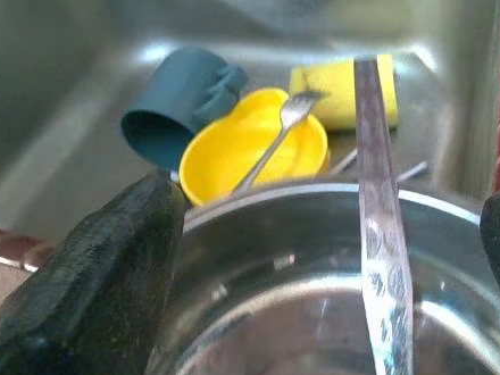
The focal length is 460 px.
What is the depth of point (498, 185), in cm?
17.2
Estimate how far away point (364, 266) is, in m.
0.12
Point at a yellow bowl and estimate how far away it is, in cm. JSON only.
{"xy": [252, 143], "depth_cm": 34.8}
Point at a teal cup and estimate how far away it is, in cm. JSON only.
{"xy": [174, 114], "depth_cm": 35.0}
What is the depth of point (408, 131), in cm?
38.0
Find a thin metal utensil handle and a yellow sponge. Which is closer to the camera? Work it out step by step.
Thin metal utensil handle: pixel (377, 250), depth ≈ 12.3 cm
Yellow sponge: pixel (331, 78), depth ≈ 40.3 cm
Depths: 12.3 < 40.3
Closer: thin metal utensil handle
